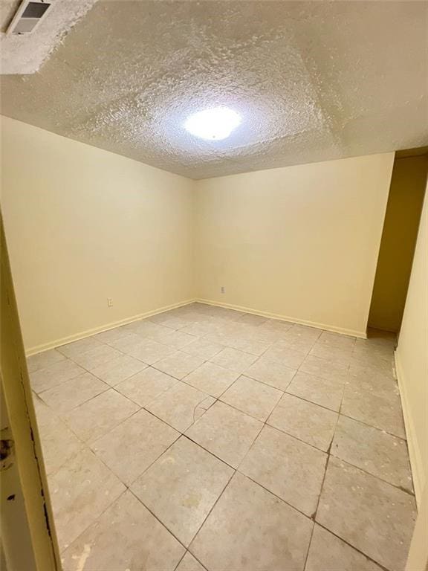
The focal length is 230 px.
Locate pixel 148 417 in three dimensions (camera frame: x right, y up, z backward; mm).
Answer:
(-459, -932, -1637)

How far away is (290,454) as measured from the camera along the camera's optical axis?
1.38 m

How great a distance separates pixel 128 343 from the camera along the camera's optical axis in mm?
2727

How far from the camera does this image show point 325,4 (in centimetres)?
101

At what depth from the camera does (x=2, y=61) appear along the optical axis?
138cm

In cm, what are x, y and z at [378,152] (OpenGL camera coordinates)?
(186, 150, -261)

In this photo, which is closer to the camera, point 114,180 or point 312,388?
point 312,388

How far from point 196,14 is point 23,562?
6.20 ft

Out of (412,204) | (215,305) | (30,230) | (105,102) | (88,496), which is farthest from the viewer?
(215,305)

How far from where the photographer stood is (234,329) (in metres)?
3.21

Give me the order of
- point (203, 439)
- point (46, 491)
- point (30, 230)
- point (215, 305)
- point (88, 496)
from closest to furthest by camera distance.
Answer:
point (46, 491) → point (88, 496) → point (203, 439) → point (30, 230) → point (215, 305)

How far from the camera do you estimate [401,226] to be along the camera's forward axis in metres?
3.02

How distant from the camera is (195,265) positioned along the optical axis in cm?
446

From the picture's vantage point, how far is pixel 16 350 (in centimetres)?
42

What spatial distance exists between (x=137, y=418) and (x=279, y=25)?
2401mm

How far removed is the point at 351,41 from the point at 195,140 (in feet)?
5.22

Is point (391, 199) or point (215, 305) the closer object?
point (391, 199)

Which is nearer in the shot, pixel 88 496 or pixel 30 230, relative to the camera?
pixel 88 496

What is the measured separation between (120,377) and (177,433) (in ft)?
2.77

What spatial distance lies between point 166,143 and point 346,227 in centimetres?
238

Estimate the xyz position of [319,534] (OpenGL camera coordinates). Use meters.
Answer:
(0.46, -1.08, -1.01)

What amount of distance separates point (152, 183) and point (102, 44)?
222 cm

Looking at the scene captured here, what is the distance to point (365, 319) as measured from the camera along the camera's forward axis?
116 inches
